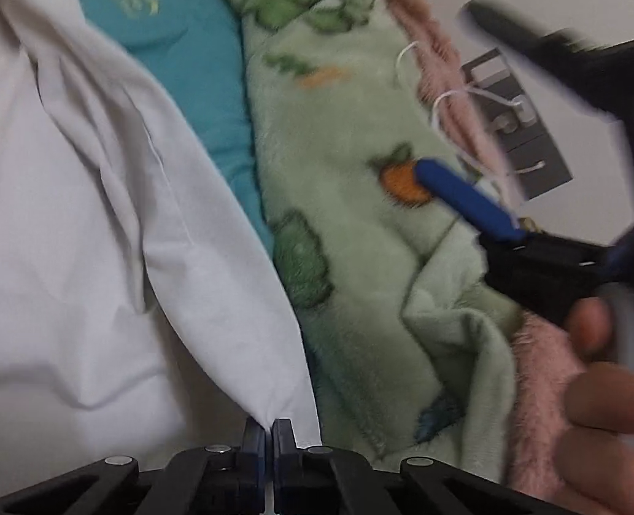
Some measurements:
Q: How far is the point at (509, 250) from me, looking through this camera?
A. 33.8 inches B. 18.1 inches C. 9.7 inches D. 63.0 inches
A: C
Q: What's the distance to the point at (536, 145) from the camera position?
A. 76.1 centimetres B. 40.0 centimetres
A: A
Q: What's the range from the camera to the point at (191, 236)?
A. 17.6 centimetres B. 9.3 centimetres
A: A
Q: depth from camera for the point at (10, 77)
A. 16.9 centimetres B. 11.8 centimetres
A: A
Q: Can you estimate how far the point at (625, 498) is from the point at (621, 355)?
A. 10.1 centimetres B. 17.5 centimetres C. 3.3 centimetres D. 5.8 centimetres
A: D
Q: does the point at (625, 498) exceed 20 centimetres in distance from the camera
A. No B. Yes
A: A
